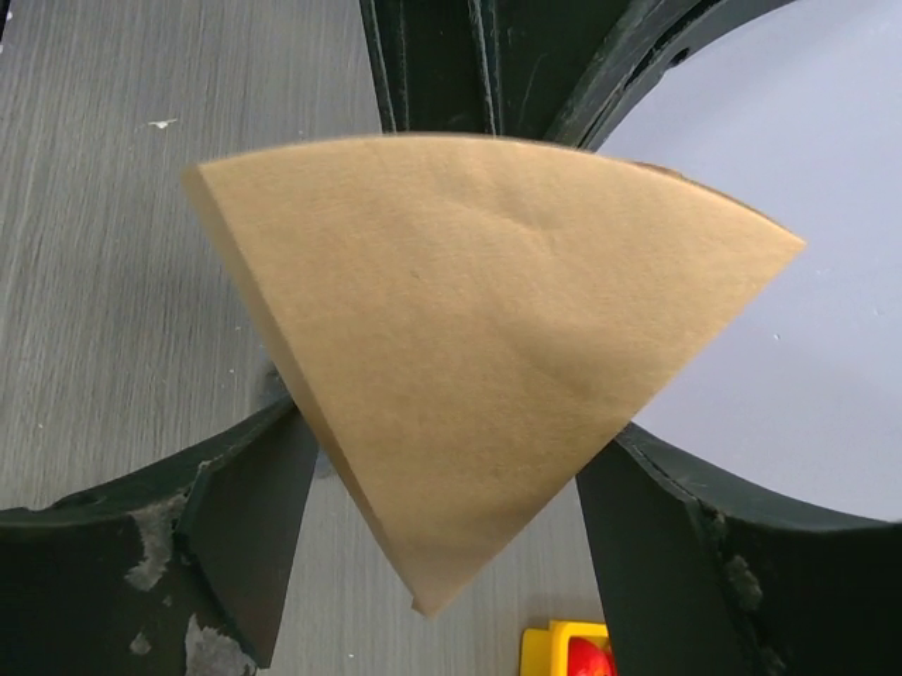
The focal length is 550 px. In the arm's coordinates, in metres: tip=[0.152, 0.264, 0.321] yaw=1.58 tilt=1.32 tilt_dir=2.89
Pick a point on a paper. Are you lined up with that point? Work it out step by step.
Paper: pixel (471, 303)
Where the gripper would land, going straight down: (119, 473)
Error right in the image ≈ -0.041 m (measured parallel to the ground, though from here the point appears right of the landing spot)
Error up in the image ≈ 0.002 m
Image right, in the arm's axes = (cos(yaw), sin(yaw)) = (cos(1.58), sin(1.58)) = (-0.009, 1.000)
Image up, in the arm's axes = (-sin(yaw), cos(yaw)) = (-1.000, -0.009)
Move = error right * image right + error up * image up = -0.041 * (-0.009, 1.000) + 0.002 * (-1.000, -0.009) = (-0.002, -0.041) m
Goal = tip + move = (0.152, 0.264) + (-0.002, -0.041) = (0.150, 0.223) m
Distance to move = sqrt((-0.002)^2 + (-0.041)^2) = 0.041 m
Lined up (within 0.02 m)? 0.041 >= 0.02, so no
